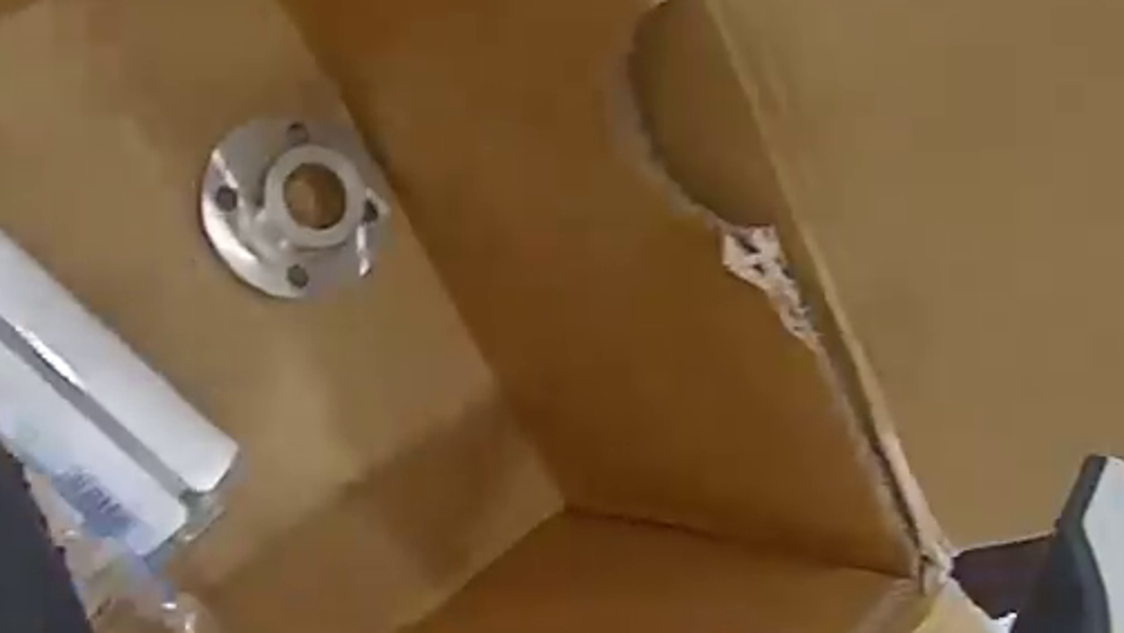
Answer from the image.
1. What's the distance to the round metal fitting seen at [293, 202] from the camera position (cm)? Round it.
Its depth is about 32 cm.
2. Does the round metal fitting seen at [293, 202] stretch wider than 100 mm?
No
